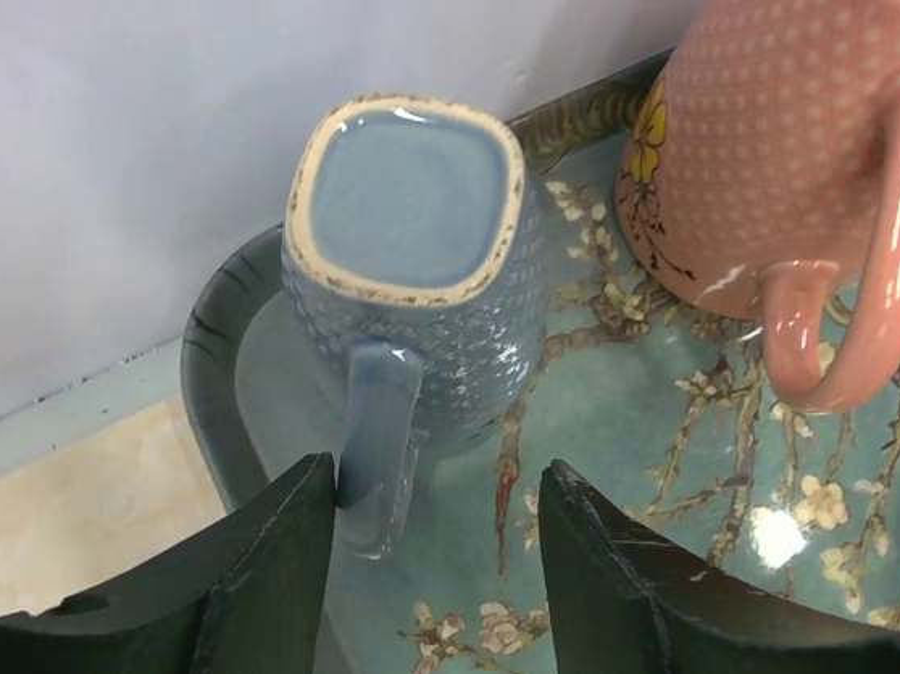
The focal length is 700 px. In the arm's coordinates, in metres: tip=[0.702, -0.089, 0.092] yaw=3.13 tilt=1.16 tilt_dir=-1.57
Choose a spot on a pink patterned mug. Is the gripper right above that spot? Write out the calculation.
Pink patterned mug: pixel (839, 100)
Where the gripper would land: (436, 508)
Offset right in the image ≈ 0.081 m
Offset up in the image ≈ 0.070 m
Image right, in the arm's axes = (cos(yaw), sin(yaw)) = (cos(3.13), sin(3.13)) = (-1.000, 0.012)
Image up, in the arm's axes = (-sin(yaw), cos(yaw)) = (-0.012, -1.000)
Move = offset right × image right + offset up × image up = 0.081 × (-1.000, 0.012) + 0.070 × (-0.012, -1.000) = (-0.082, -0.069) m
New position = tip + move = (0.702, -0.089) + (-0.082, -0.069) = (0.620, -0.158) m
Distance to move = √((-0.082)² + (-0.069)²) = 0.107 m
Lined up (within 0.02 m)? 0.107 ≥ 0.02, so no
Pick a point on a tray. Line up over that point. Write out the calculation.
Tray: pixel (844, 507)
Where the gripper would land: (436, 508)
Offset right in the image ≈ 0.117 m
Offset up in the image ≈ 0.000 m
Image right, in the arm's axes = (cos(yaw), sin(yaw)) = (cos(3.13), sin(3.13)) = (-1.000, 0.012)
Image up, in the arm's axes = (-sin(yaw), cos(yaw)) = (-0.012, -1.000)
Move = offset right × image right + offset up × image up = 0.117 × (-1.000, 0.012) + 0.000 × (-0.012, -1.000) = (-0.117, 0.001) m
New position = tip + move = (0.702, -0.089) + (-0.117, 0.001) = (0.585, -0.088) m
Distance to move = √((-0.117)² + 0.001²) = 0.117 m
Lined up before the move (within 0.02 m)? 0.117 ≥ 0.02, so no
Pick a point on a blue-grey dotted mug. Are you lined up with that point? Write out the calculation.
Blue-grey dotted mug: pixel (412, 241)
Where the gripper would land: (436, 508)
Offset right in the image ≈ -0.002 m
Offset up in the image ≈ 0.033 m
Image right, in the arm's axes = (cos(yaw), sin(yaw)) = (cos(3.13), sin(3.13)) = (-1.000, 0.012)
Image up, in the arm's axes = (-sin(yaw), cos(yaw)) = (-0.012, -1.000)
Move = offset right × image right + offset up × image up = -0.002 × (-1.000, 0.012) + 0.033 × (-0.012, -1.000) = (0.002, -0.033) m
New position = tip + move = (0.702, -0.089) + (0.002, -0.033) = (0.704, -0.122) m
Distance to move = √(0.002² + (-0.033)²) = 0.033 m
Lined up (within 0.02 m)? 0.033 ≥ 0.02, so no
